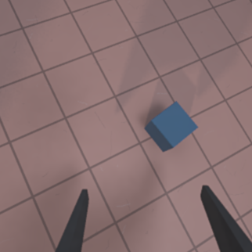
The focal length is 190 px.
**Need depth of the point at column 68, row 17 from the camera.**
0.211 meters

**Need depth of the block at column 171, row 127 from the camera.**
0.162 meters

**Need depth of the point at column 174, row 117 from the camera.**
0.164 meters

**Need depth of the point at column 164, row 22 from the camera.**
0.224 meters

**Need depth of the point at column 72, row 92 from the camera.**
0.190 meters

